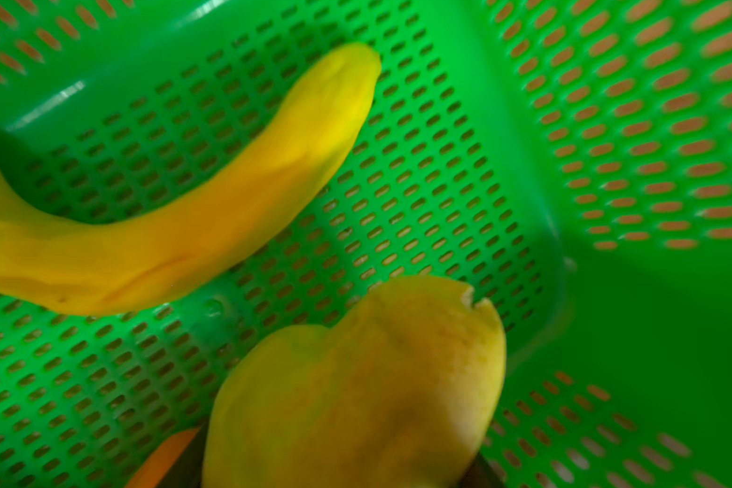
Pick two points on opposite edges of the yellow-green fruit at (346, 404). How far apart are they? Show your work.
Actual size ≈ 6.3 cm
Edges: (214, 404), (497, 404)
Apparent size = 497 - 214 = 283 px
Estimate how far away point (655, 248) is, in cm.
12.7
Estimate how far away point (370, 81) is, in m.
0.114
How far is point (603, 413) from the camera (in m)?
0.131
